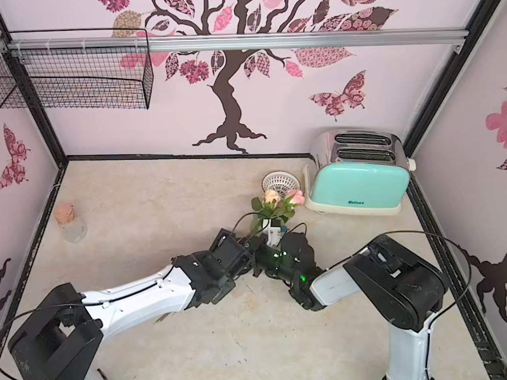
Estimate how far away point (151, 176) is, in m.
1.200
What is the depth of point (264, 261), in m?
0.834
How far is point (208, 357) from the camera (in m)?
0.830
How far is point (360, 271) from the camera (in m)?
0.558
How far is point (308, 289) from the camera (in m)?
0.743
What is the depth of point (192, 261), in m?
0.631
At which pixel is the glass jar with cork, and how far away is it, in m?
(73, 229), 0.991 m
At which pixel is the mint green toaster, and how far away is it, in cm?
(355, 179), 99.8 cm
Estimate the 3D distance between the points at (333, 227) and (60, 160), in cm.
91.8
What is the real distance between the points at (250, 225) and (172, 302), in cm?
40.2
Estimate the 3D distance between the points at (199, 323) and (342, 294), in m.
0.376
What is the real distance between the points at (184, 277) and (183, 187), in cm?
58.8
